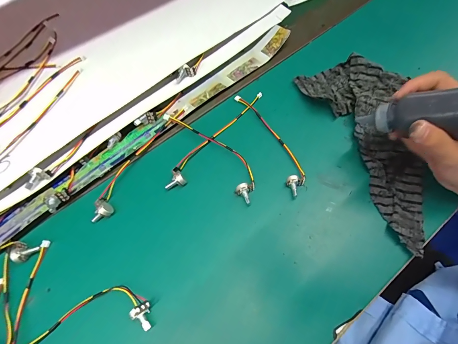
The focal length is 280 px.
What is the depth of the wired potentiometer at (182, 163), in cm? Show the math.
Edge pixels: (253, 98), (253, 190)
True size ≈ 11.8 cm
Size in the image = 190 - 98 = 92 px
Depth = focal length × true size / size in the image = 280 × 11.8 / 92 = 35.9 cm
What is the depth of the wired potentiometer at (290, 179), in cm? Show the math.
Edge pixels: (235, 95), (296, 196)
True size ≈ 15.1 cm
Size in the image = √((296 - 235)² + (196 - 95)²) = 118 px
Depth = focal length × true size / size in the image = 280 × 15.1 / 118 = 35.8 cm
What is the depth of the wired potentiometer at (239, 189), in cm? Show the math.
Edge pixels: (165, 113), (249, 201)
True size ≈ 15.2 cm
Size in the image = √((249 - 165)² + (201 - 113)²) = 122 px
Depth = focal length × true size / size in the image = 280 × 15.2 / 122 = 34.9 cm
